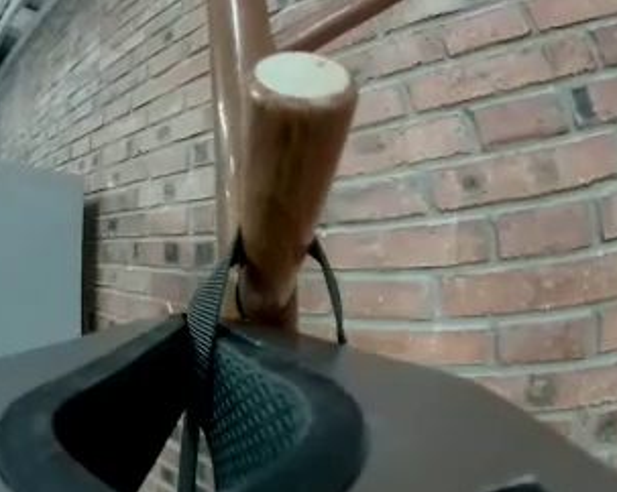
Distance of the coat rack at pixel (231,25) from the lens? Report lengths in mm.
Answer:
Close to 115 mm.
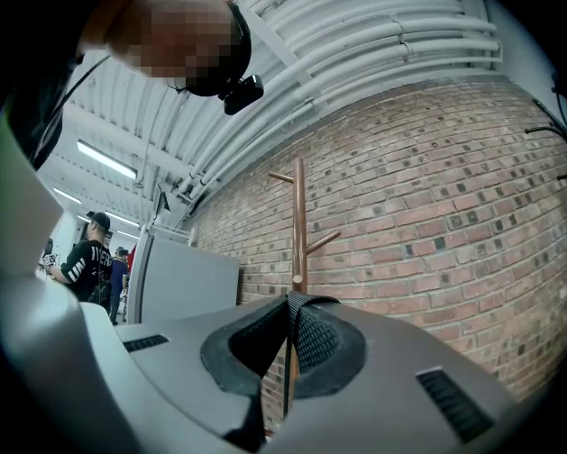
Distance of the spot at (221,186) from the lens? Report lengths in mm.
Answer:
Close to 1794 mm.
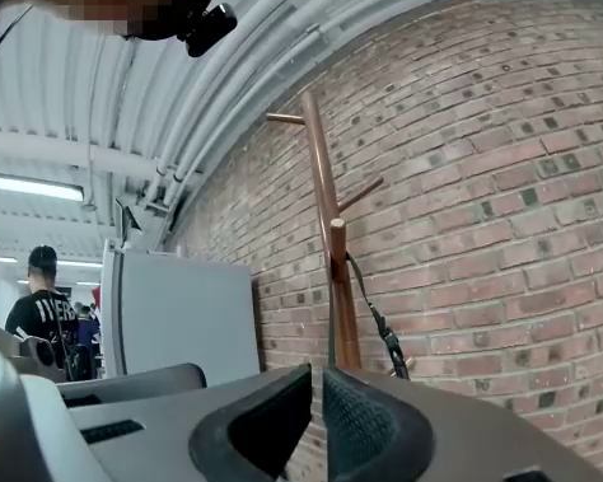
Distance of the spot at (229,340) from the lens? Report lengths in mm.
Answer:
Close to 636 mm.
